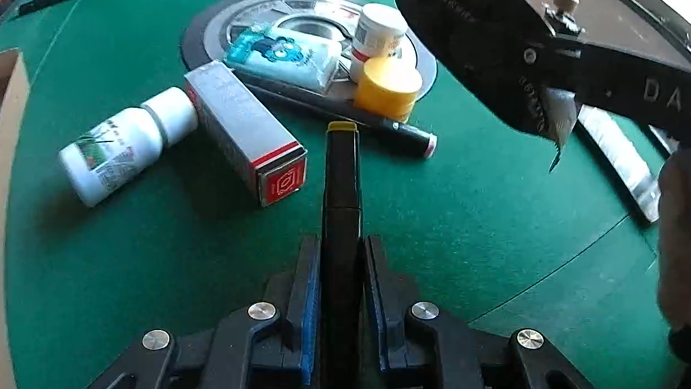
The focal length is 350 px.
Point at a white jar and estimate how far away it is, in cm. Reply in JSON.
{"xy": [382, 26], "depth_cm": 21.4}
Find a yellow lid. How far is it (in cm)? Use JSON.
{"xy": [388, 87], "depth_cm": 20.7}
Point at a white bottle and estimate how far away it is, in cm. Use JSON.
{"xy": [108, 155], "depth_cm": 14.2}
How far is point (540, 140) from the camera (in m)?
0.257
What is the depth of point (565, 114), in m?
0.113
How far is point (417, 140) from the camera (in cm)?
21.1
